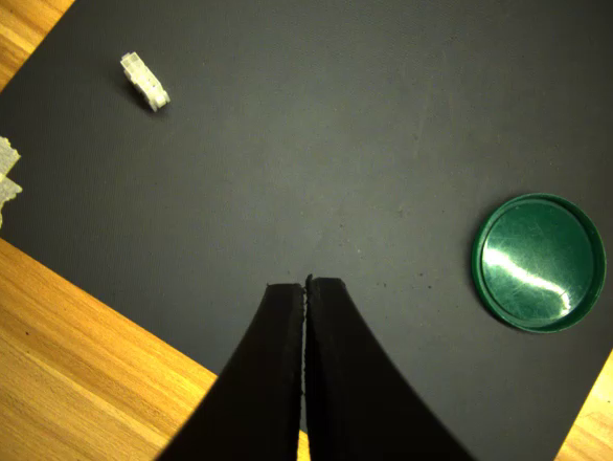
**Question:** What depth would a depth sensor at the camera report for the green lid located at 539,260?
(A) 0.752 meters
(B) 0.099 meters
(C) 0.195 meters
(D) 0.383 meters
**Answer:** D

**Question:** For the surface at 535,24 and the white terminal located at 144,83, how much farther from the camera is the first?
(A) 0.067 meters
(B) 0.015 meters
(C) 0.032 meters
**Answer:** A

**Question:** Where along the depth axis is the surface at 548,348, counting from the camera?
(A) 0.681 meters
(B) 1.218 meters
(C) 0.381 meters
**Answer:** C

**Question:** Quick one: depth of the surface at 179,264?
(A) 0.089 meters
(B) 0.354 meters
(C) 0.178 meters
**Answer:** B

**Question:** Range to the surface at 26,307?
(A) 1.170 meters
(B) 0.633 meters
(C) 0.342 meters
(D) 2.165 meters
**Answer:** C

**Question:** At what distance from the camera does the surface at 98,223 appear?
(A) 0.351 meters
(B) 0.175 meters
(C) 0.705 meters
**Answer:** A

